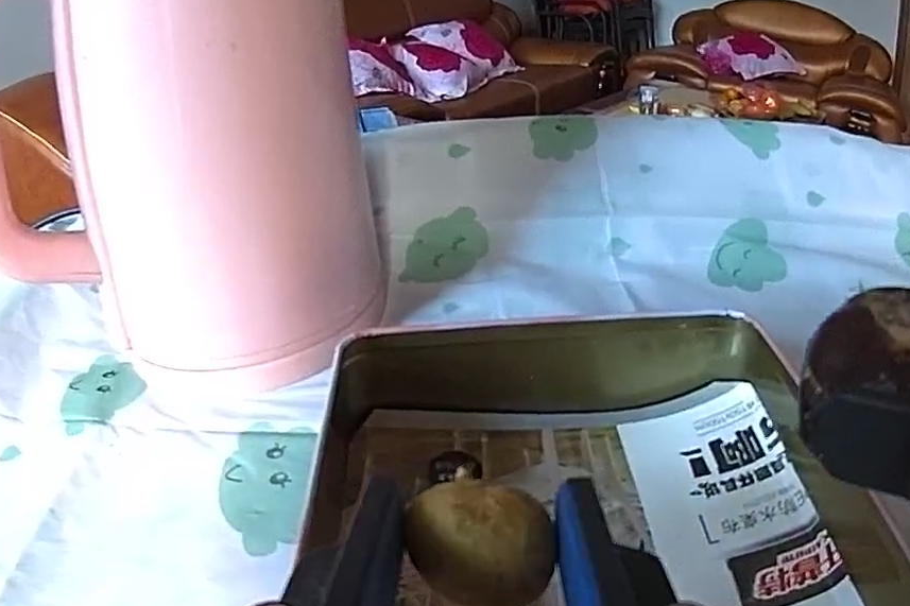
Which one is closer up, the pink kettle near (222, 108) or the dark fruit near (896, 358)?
dark fruit
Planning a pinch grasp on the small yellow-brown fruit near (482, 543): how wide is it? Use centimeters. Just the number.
3.0
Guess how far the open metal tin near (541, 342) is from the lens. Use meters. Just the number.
0.230
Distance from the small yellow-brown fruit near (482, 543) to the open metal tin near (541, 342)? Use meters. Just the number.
0.128
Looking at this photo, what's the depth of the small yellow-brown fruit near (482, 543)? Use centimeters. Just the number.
10.8
